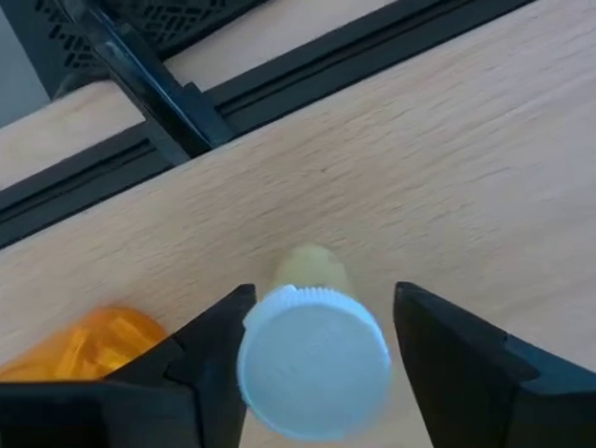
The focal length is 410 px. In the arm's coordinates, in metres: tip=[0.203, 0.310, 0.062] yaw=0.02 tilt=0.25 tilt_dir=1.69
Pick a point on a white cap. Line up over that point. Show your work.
White cap: at (314, 366)
Going straight down, the gripper lands at: (325, 302)
Gap right in the picture ~ -0.004 m
Gap up in the picture ~ 0.000 m
Picture right, in the arm's axes = (cos(yaw), sin(yaw)) = (cos(0.02), sin(0.02)) = (1.000, 0.020)
Picture up, in the arm's axes = (-sin(yaw), cos(yaw)) = (-0.020, 1.000)
Move = gap right * picture right + gap up * picture up = -0.004 * (1.000, 0.020) + 0.000 * (-0.020, 1.000) = (-0.004, 0.000) m
Target = tip + move = (0.203, 0.310) + (-0.004, 0.000) = (0.199, 0.310) m
Length of the move = sqrt((-0.004)**2 + 0.000**2) = 0.004 m
Already lined up (within 0.02 m)? 0.004 < 0.02, so yes
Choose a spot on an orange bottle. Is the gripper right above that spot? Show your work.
Orange bottle: at (81, 347)
Going straight down, the gripper lands at: (325, 302)
Gap right in the picture ~ -0.076 m
Gap up in the picture ~ -0.019 m
Picture right, in the arm's axes = (cos(yaw), sin(yaw)) = (cos(0.02), sin(0.02)) = (1.000, 0.020)
Picture up, in the arm's axes = (-sin(yaw), cos(yaw)) = (-0.020, 1.000)
Move = gap right * picture right + gap up * picture up = -0.076 * (1.000, 0.020) + (-0.019) * (-0.020, 1.000) = (-0.076, -0.021) m
Target = tip + move = (0.203, 0.310) + (-0.076, -0.021) = (0.127, 0.289) m
Length of the move = sqrt((-0.076)**2 + (-0.021)**2) = 0.079 m
Lined up (within 0.02 m)? 0.079 >= 0.02, so no
